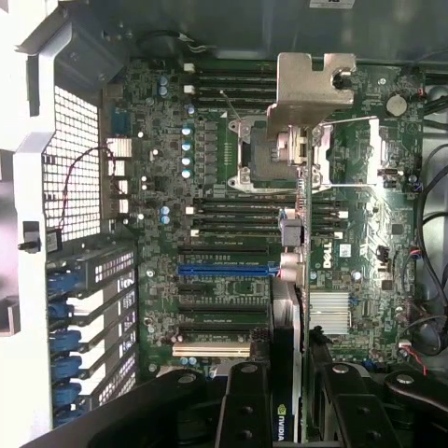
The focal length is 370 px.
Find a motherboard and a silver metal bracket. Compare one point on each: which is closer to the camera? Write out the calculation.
Motherboard: at (209, 195), depth ≈ 36.6 cm
Silver metal bracket: at (308, 97), depth ≈ 11.3 cm
Comparison: 11.3 < 36.6
Answer: silver metal bracket
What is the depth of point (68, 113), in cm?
27.1
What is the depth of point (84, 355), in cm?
26.9
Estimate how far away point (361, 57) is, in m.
0.347
